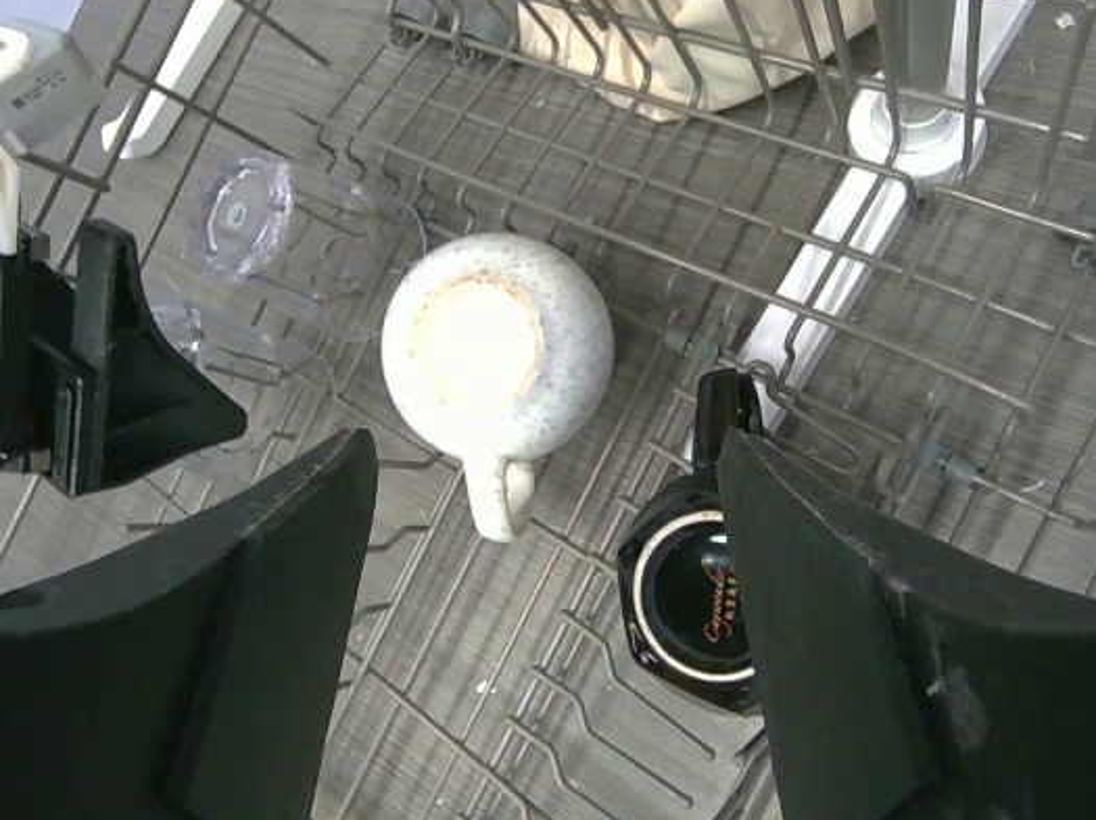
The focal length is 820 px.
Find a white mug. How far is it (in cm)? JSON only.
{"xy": [495, 345], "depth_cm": 30.7}
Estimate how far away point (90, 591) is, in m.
0.077
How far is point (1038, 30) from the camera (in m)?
0.369
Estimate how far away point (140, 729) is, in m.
0.068
